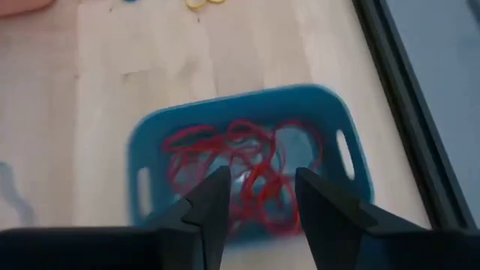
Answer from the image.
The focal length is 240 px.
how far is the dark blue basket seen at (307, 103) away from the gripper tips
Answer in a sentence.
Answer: The dark blue basket is 10.0 cm away.
